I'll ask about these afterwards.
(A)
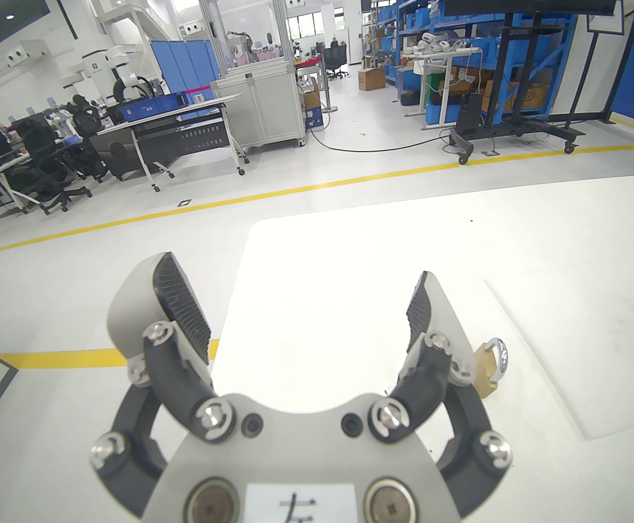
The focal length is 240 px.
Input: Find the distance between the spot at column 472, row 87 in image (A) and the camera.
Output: It's about 99.6 inches away.
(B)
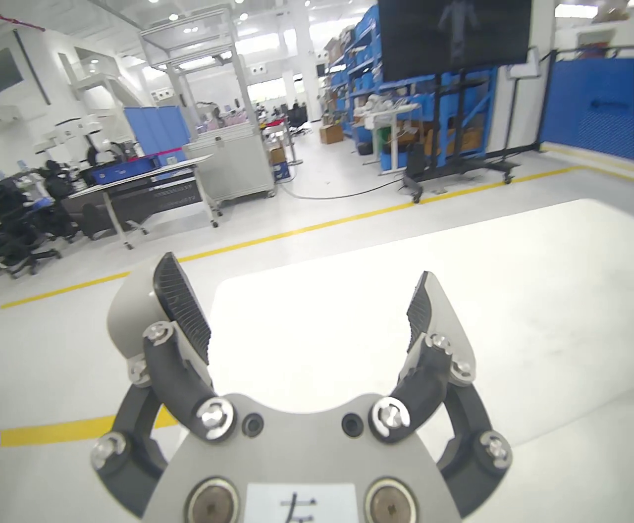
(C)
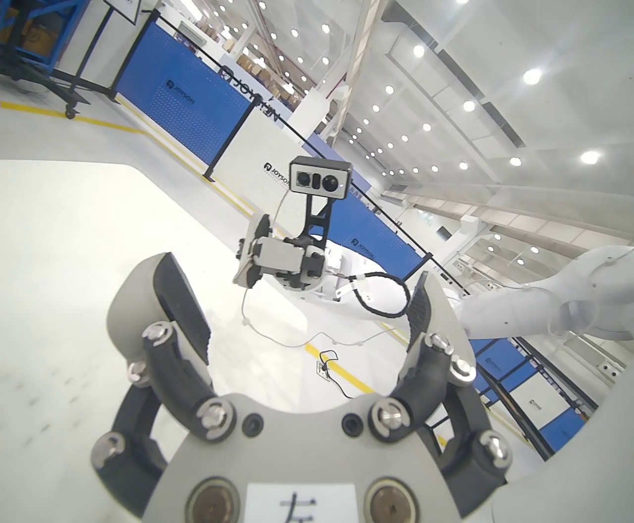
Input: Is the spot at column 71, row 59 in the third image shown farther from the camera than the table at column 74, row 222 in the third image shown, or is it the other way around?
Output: The spot at column 71, row 59 in the third image shown, I'd say.
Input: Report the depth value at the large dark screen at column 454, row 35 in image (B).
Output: About 68.5 inches from the camera.
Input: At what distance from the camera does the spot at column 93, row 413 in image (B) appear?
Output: Roughly 43.5 inches.
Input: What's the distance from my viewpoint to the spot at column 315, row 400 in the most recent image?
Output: Roughly 63.1 inches from the viewpoint.
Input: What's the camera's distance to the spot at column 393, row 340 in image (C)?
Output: Estimated at 139.2 inches.
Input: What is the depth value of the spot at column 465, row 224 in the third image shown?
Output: It's 204.3 inches away.
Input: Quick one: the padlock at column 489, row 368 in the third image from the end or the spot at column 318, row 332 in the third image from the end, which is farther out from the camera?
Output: That's the spot at column 318, row 332 in the third image from the end.
